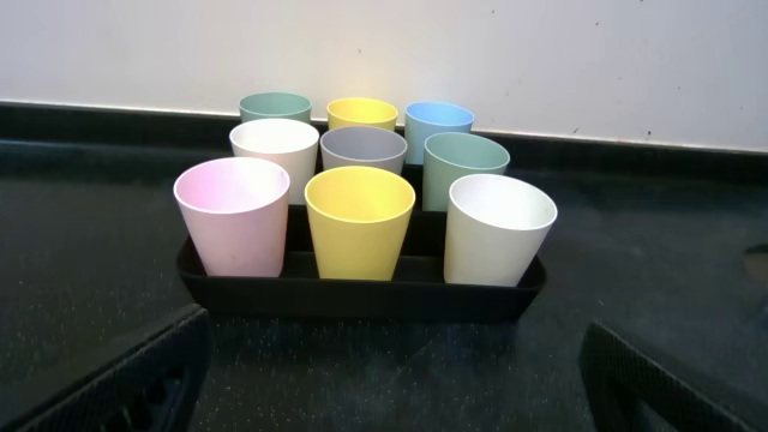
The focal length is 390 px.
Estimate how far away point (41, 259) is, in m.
0.315
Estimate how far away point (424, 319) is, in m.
0.284
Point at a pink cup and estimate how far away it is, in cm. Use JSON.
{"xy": [231, 191], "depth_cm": 28.7}
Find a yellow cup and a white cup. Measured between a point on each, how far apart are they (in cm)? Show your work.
Yellow cup: pixel (361, 197), depth: about 29.6 cm
White cup: pixel (502, 211), depth: about 29.9 cm
Gap across the image: about 10.8 cm
Depth gap = 29.9 - 29.6 = 0.3 cm
Total distance = sqrt(gap across the image^2 + depth gap^2) = sqrt(10.8^2 + 0.3^2) = 10.8 cm
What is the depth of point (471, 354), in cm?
26.6
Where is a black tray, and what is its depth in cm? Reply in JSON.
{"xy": [417, 298], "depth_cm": 26.9}
